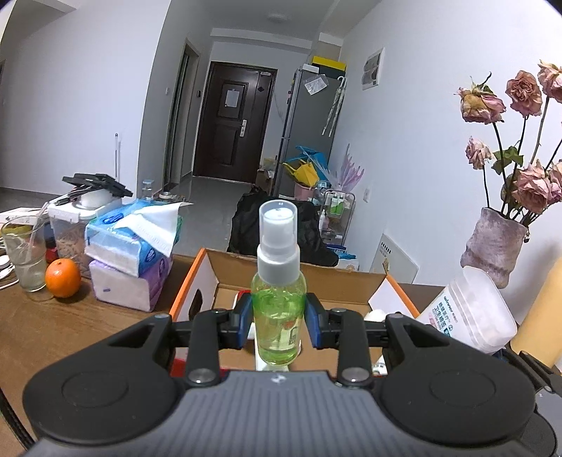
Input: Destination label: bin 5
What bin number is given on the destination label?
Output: The destination label gives bin 5.
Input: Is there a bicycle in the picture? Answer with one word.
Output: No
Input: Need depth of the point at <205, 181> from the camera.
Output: It's about 4.27 m away.
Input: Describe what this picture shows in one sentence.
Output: A black gripper holds a bottle with a white top and green lower part above an open box on a wooden table, with household items around it and a dark door in the background.
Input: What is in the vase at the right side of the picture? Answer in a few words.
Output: Dried-looking pink flowers
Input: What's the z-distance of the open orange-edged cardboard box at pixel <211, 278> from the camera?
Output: It's about 0.41 m away.
